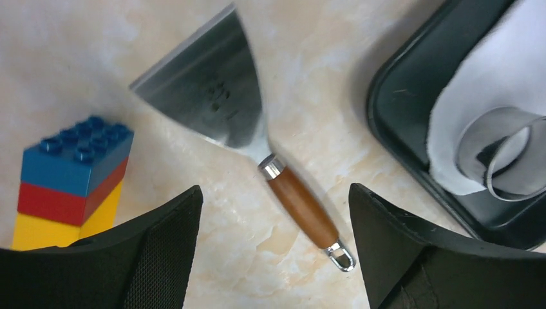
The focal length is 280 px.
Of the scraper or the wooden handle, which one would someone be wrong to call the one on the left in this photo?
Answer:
The wooden handle.
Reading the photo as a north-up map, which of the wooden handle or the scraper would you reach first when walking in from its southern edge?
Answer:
The wooden handle.
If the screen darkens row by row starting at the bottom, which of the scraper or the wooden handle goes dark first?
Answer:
The wooden handle.
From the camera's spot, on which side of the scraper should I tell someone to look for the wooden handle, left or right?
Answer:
Right.
